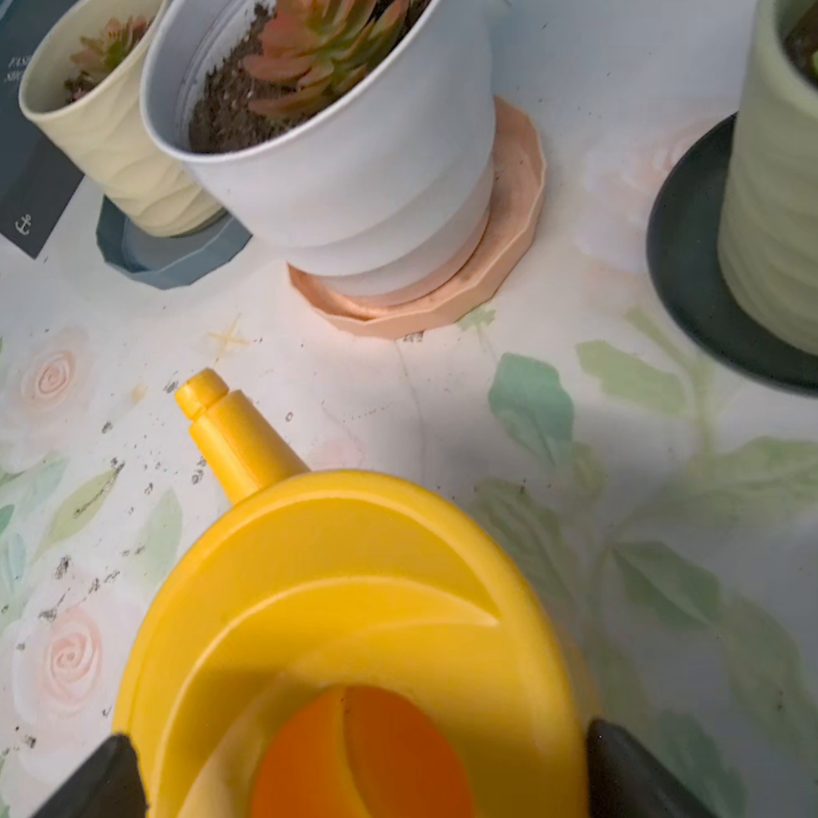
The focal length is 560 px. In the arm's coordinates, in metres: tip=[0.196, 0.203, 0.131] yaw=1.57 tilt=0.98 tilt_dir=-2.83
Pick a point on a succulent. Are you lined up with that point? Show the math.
Succulent: pixel (327, 42)
Going straight down, the gripper lands at: (498, 738)
Offset right in the image ≈ -0.017 m
Offset up in the image ≈ 0.213 m
Image right, in the arm's axes = (cos(yaw), sin(yaw)) = (cos(1.57), sin(1.57)) = (0.001, 1.000)
Image up, in the arm's axes = (-sin(yaw), cos(yaw)) = (-1.000, 0.001)
Move = offset right × image right + offset up × image up = -0.017 × (0.001, 1.000) + 0.213 × (-1.000, 0.001) = (-0.213, -0.017) m
Target = tip + move = (0.196, 0.203) + (-0.213, -0.017) = (-0.017, 0.186) m
Distance to move = √((-0.213)² + (-0.017)²) = 0.214 m
Lined up (within 0.02 m)? 0.214 ≥ 0.02, so no
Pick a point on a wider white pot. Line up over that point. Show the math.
Wider white pot: pixel (366, 191)
Going straight down, the gripper lands at: (498, 738)
Offset right in the image ≈ -0.010 m
Offset up in the image ≈ 0.158 m
Image right, in the arm's axes = (cos(yaw), sin(yaw)) = (cos(1.57), sin(1.57)) = (0.001, 1.000)
Image up, in the arm's axes = (-sin(yaw), cos(yaw)) = (-1.000, 0.001)
Move = offset right × image right + offset up × image up = -0.010 × (0.001, 1.000) + 0.158 × (-1.000, 0.001) = (-0.158, -0.010) m
Target = tip + move = (0.196, 0.203) + (-0.158, -0.010) = (0.038, 0.193) m
Distance to move = √((-0.158)² + (-0.010)²) = 0.158 m
Already lined up (within 0.02 m)? 0.158 ≥ 0.02, so no
